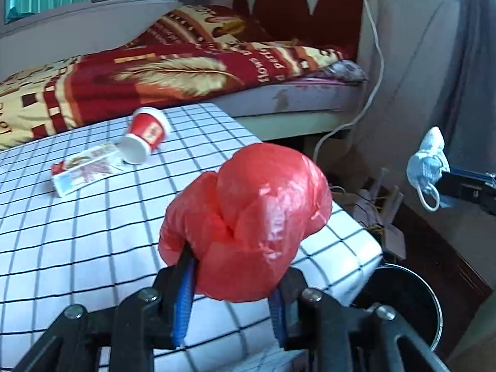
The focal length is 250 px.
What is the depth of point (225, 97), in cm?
68.6
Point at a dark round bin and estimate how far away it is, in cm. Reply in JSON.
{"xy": [394, 286], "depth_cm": 44.9}
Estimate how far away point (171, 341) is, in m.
0.063
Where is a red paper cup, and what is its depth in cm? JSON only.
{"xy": [148, 130], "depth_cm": 36.6}
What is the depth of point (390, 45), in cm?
74.3
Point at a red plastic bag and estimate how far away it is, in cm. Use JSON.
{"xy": [244, 217], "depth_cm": 8.8}
